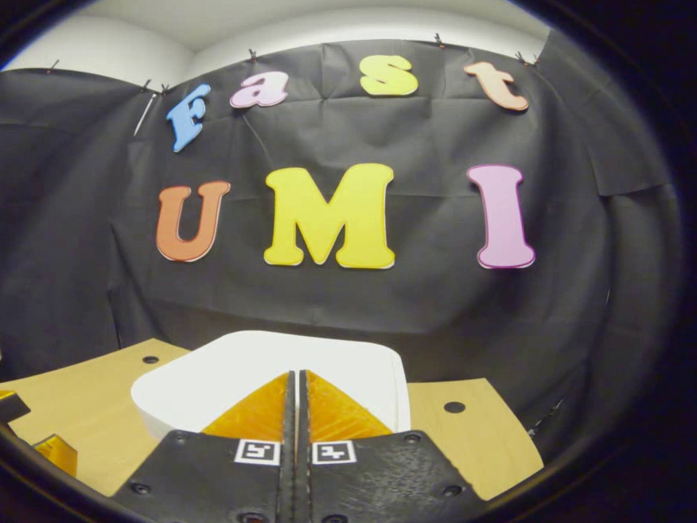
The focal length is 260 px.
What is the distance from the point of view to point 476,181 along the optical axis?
1.912ft

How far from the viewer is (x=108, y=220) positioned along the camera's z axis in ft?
2.26

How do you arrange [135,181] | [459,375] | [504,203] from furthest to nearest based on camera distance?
1. [135,181]
2. [459,375]
3. [504,203]

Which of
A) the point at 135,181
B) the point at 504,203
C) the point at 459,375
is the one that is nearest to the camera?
the point at 504,203

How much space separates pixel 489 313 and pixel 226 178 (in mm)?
900

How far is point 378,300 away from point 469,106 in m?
0.73

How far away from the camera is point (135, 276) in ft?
2.35

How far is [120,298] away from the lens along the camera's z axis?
2.412 ft

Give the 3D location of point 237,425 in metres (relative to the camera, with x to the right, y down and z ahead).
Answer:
(-0.041, 0.077, 0.076)

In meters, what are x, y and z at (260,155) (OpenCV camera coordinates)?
(-0.260, -0.377, 0.691)

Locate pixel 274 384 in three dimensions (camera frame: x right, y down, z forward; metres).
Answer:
(-0.039, 0.079, 0.123)

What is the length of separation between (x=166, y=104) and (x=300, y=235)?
107.1 cm

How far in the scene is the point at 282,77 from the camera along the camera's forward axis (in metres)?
0.69

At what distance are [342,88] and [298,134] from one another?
0.26 meters

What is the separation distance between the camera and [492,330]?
58.7 cm

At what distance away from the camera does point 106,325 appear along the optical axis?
2.234ft

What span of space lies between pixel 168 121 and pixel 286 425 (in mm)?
1298

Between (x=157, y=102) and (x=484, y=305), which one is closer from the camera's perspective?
(x=484, y=305)

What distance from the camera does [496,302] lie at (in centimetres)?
57.8

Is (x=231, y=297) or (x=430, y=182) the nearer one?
(x=430, y=182)

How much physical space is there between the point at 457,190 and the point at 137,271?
3.684ft

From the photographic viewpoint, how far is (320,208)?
660 millimetres

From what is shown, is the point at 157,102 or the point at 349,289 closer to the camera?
the point at 349,289
